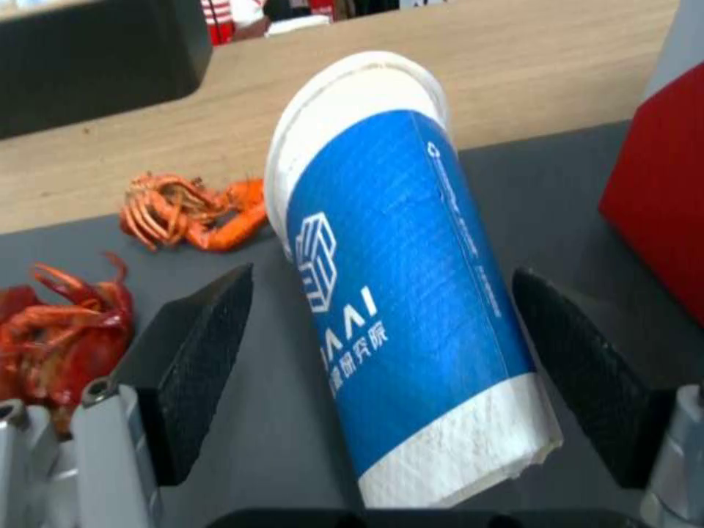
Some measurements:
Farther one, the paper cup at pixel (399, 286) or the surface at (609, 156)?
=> In this photo, of the paper cup at pixel (399, 286) and the surface at (609, 156), the more distant one is the surface at (609, 156).
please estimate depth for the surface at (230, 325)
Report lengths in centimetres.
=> Relative to the camera, the surface at (230, 325) sits at a depth of 11.5 centimetres.
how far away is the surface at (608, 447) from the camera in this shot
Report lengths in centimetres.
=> The estimated depth of the surface at (608, 447) from the camera is 8.7 centimetres.
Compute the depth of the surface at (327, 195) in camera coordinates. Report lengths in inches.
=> The surface at (327, 195) is at a depth of 4.9 inches.
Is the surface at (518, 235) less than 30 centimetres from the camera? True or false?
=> true
